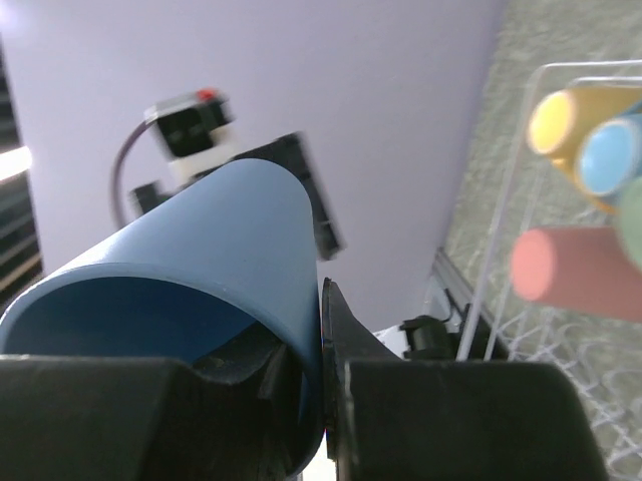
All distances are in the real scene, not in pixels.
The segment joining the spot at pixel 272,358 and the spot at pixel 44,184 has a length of 90.0 cm.
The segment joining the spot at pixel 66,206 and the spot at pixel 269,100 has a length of 46.9 cm.
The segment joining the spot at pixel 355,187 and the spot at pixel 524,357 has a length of 44.0 cm.
